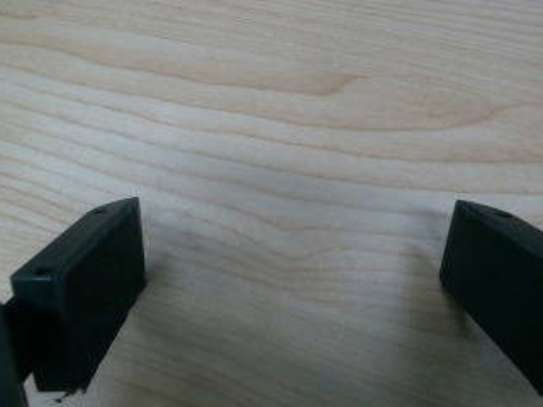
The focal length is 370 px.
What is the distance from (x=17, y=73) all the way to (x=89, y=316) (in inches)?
4.60

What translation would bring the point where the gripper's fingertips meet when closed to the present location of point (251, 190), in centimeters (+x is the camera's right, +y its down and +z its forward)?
(-1.0, -1.0, 0.2)

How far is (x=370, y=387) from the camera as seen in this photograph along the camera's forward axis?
3.57 inches

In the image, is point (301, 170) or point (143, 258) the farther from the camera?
point (301, 170)

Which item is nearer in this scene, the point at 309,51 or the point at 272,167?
the point at 272,167

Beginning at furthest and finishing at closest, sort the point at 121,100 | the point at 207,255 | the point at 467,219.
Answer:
the point at 121,100, the point at 207,255, the point at 467,219

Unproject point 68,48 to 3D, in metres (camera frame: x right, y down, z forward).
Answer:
(-0.080, -0.061, 0.141)

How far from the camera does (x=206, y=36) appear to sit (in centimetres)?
14.6

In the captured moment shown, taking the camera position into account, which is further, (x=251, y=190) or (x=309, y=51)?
(x=309, y=51)

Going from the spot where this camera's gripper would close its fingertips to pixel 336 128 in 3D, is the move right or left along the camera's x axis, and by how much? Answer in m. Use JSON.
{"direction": "right", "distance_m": 0.018}

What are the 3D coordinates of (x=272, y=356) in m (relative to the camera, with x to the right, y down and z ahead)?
(0.000, 0.039, 0.093)

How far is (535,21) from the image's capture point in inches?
6.13

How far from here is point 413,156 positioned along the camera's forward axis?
122 mm

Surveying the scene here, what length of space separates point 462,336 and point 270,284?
0.168 feet

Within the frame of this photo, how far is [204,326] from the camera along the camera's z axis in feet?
0.31

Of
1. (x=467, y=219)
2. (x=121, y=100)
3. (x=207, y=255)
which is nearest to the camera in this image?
(x=467, y=219)

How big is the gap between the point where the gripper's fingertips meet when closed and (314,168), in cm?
2.1

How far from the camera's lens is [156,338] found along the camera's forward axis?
3.69 inches

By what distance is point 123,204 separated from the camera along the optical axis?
8.3cm

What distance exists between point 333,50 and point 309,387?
0.12m

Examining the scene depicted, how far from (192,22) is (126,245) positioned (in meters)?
0.11

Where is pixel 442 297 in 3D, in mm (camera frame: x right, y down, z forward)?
(46, 25, 101)

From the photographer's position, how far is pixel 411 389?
0.09m

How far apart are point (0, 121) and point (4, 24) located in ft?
0.18

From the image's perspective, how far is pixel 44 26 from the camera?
147mm

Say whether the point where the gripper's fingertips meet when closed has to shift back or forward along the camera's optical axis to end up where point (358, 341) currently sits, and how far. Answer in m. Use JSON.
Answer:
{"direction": "back", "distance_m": 0.017}
